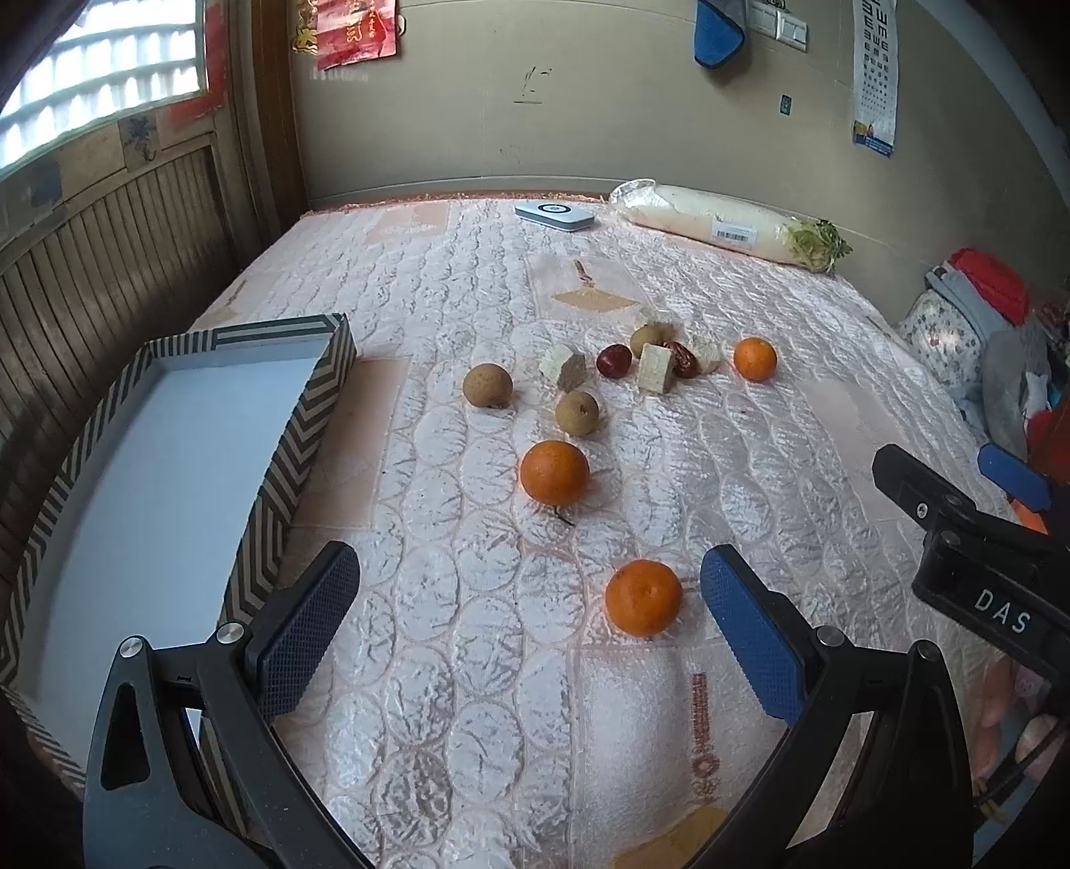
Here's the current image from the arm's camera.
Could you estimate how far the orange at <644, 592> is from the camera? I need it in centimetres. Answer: 14.9 cm
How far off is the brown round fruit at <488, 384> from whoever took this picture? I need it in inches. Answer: 9.1 in
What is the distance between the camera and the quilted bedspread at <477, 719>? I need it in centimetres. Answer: 13.3 cm
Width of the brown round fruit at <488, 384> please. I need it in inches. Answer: 1.1 in
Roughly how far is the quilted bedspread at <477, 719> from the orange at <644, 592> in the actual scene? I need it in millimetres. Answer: 83 mm
